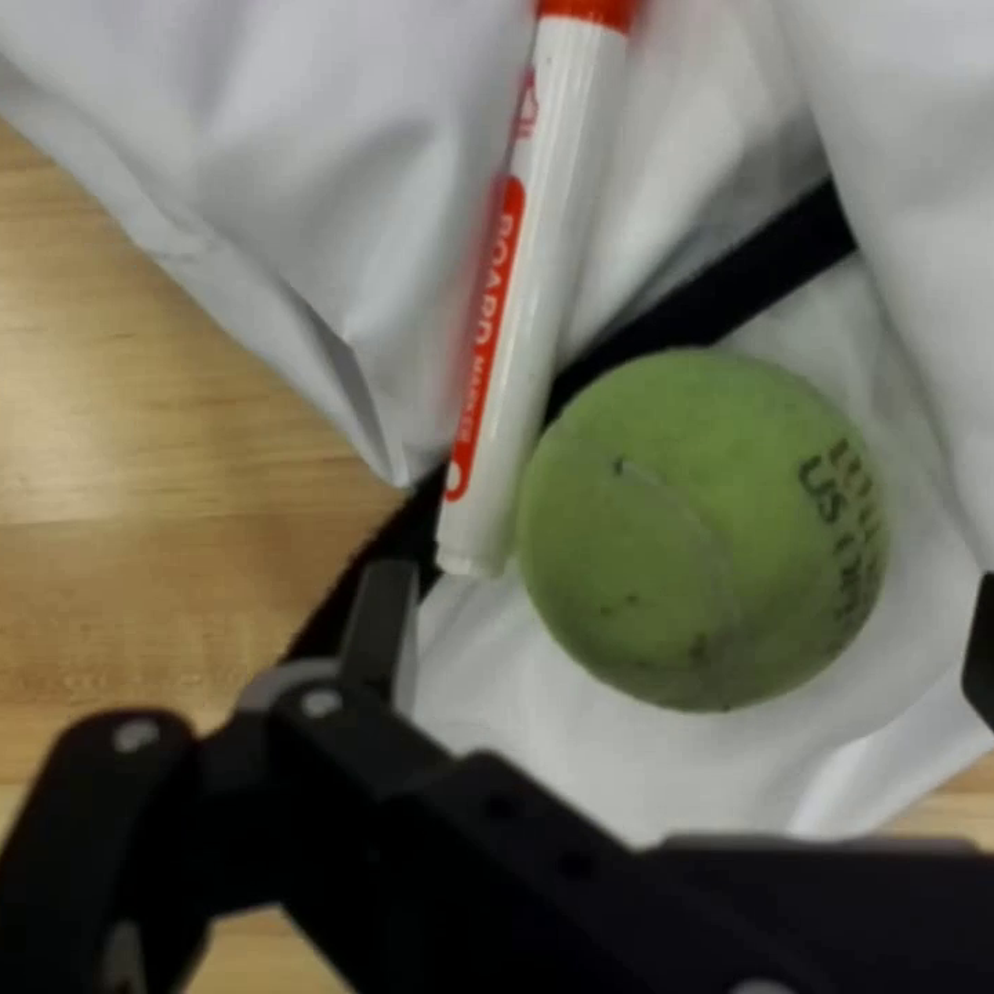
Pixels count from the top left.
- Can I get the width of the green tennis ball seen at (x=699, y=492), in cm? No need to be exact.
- Maybe 6 cm.
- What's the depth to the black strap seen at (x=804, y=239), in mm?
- It's 176 mm away.
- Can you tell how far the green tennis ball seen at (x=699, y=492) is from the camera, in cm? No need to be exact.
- 15 cm.
